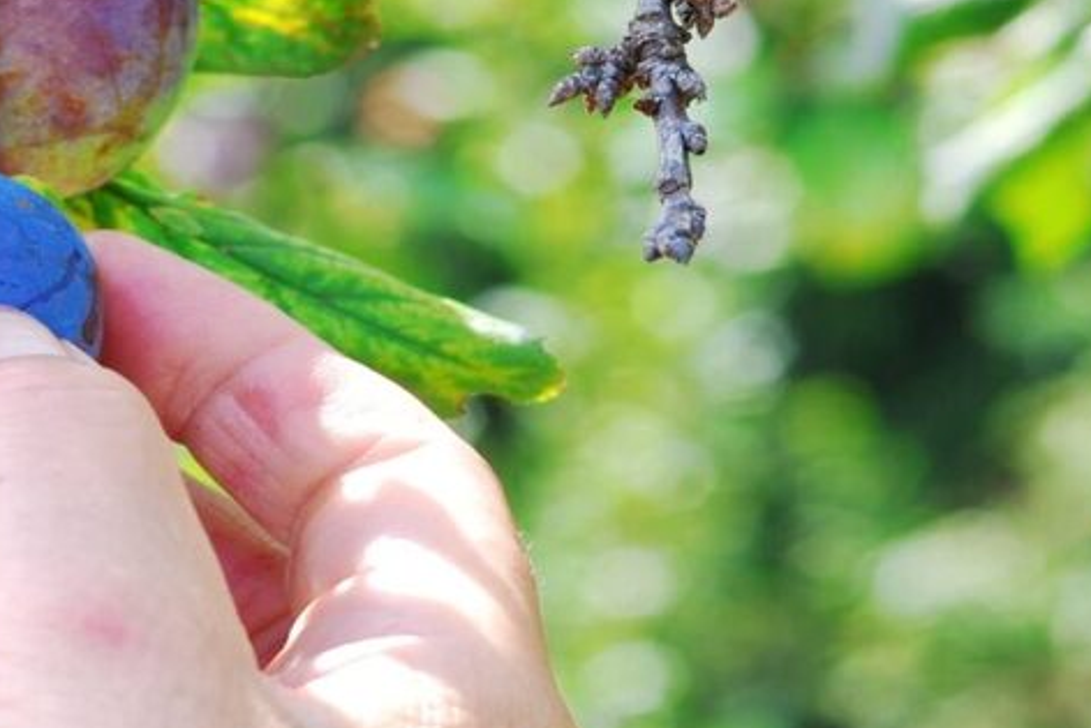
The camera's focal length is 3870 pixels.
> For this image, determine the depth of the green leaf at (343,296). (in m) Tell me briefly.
Close to 0.467 meters.
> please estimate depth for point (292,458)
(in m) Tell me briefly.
0.440 meters from the camera.
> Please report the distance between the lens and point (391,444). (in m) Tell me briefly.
About 0.433 meters.
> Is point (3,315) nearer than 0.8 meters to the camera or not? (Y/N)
Y
